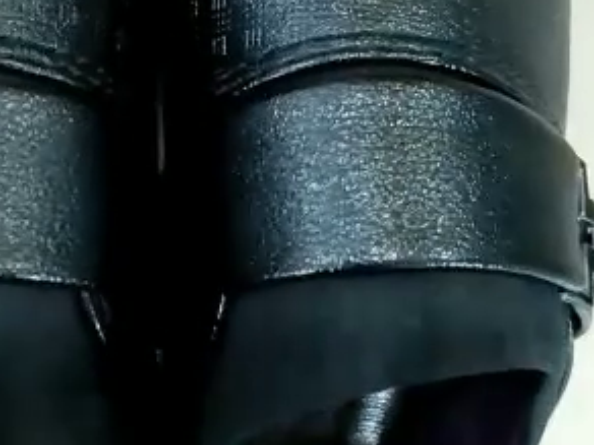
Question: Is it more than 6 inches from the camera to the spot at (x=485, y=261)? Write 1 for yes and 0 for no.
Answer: 0

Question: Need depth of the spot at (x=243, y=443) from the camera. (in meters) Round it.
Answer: about 0.10 meters

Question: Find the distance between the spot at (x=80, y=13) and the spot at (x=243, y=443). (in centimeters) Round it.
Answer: about 6 centimeters

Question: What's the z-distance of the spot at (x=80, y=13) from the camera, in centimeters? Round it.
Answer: about 10 centimeters

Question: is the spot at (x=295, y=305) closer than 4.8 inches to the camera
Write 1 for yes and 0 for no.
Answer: 1

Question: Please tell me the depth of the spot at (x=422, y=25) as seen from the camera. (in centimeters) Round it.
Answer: about 10 centimeters

